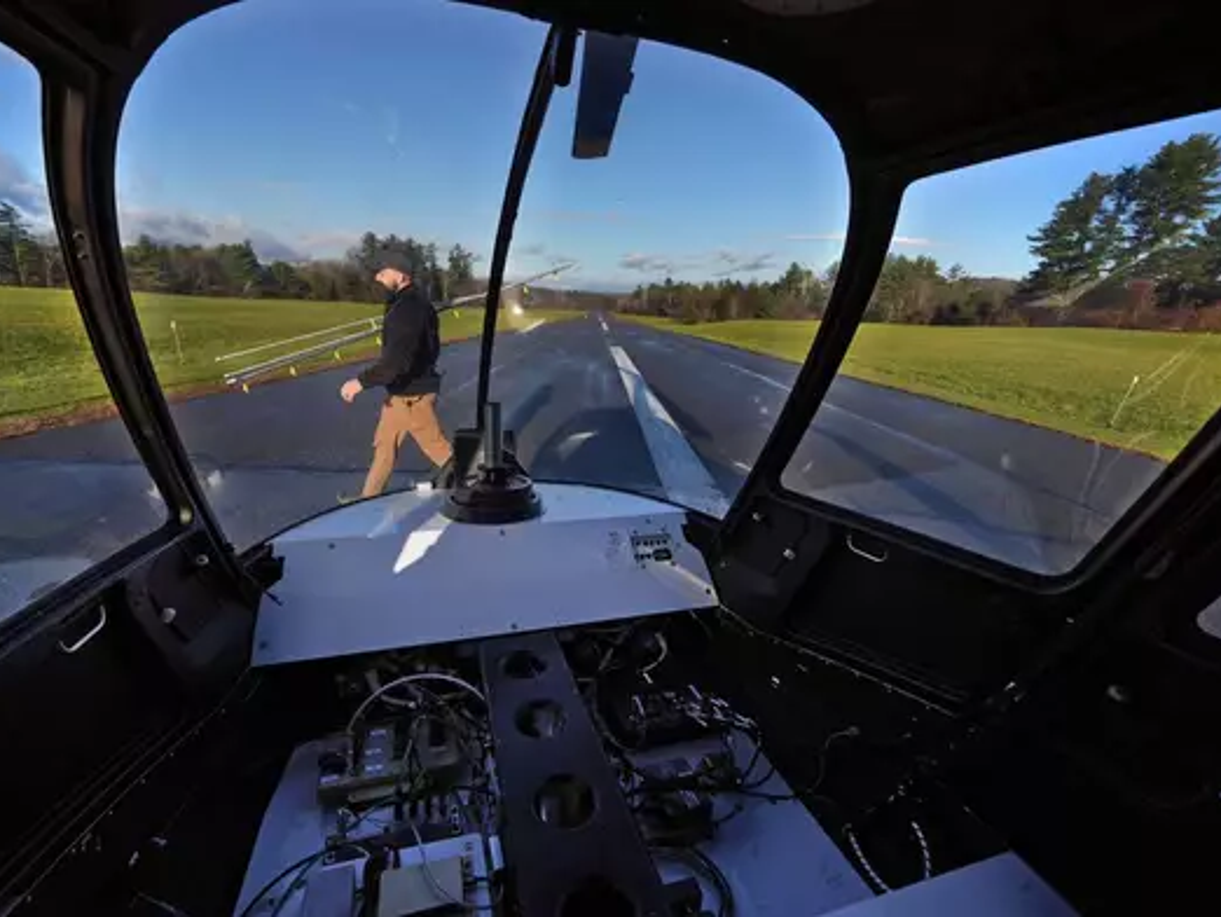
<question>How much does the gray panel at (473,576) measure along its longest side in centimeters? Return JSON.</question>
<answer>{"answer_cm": 75.9}</answer>
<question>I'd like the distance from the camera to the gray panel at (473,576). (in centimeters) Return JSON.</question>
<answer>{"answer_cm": 123.4}</answer>
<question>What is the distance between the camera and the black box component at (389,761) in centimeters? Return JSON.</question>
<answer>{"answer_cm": 110.2}</answer>
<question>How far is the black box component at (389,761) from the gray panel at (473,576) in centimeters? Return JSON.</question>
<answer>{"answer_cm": 31.7}</answer>
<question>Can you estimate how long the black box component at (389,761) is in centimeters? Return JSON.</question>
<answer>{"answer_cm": 22.1}</answer>
